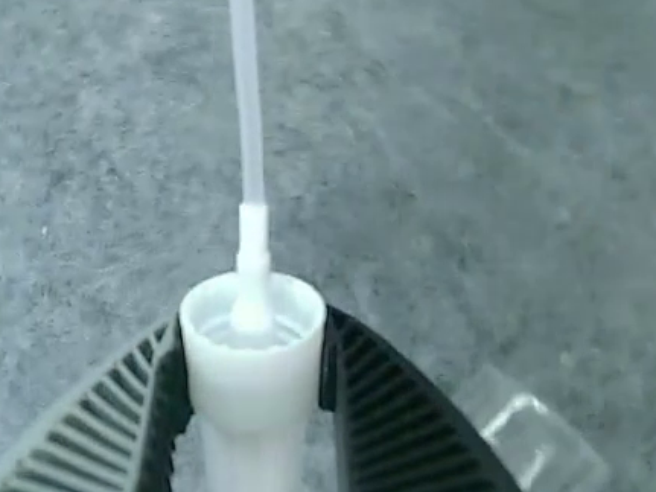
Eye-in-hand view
Input: Find out if the point at (54, 462) is farther than 60mm from the camera
True or false?
Output: True.
Input: Which of the point at (469, 453) or the point at (565, 14) is the shorter distance from the camera?
Output: point at (469, 453)
Input: How far is the point at (12, 370) from me, looking through this camera? Give it in millimeters. Leave out the unit.
Output: 195
Input: Estimate the camera's range to the point at (601, 284). Give it in millimeters. Leave out the unit.
Output: 225
Input: Estimate how far from the lens the point at (640, 250) is. Give it in millimeters. Leave out the unit.
Output: 228
Input: Work out how far the point at (565, 14) is from the point at (54, 462). Give it in millimeters. Leave out the unit.
Output: 205
